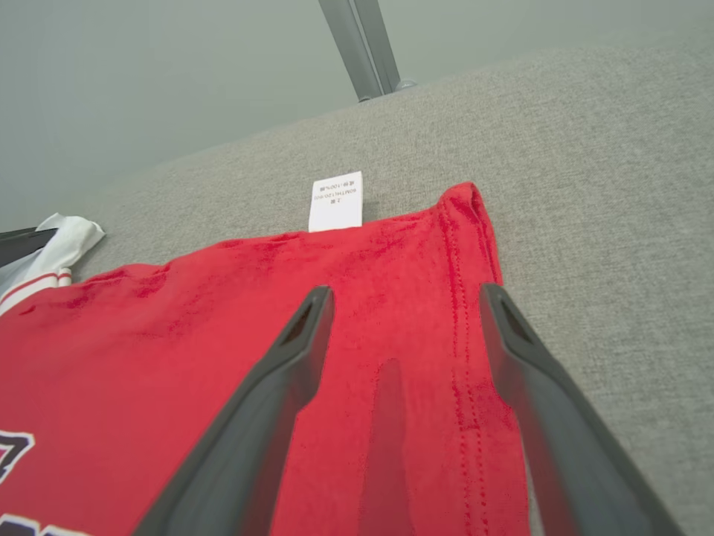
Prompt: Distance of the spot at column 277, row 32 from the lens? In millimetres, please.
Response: 521 mm

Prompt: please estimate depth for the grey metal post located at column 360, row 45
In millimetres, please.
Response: 525 mm

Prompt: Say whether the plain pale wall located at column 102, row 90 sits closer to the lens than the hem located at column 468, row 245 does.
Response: no

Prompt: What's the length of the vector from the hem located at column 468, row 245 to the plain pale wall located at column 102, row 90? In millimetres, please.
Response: 712 mm

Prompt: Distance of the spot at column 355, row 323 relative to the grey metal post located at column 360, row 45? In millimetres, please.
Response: 508 mm

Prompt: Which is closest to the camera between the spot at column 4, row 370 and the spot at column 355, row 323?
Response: the spot at column 355, row 323

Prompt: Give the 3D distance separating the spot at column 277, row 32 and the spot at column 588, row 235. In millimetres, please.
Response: 537 mm

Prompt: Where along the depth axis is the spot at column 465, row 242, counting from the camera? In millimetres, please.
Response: 152 mm

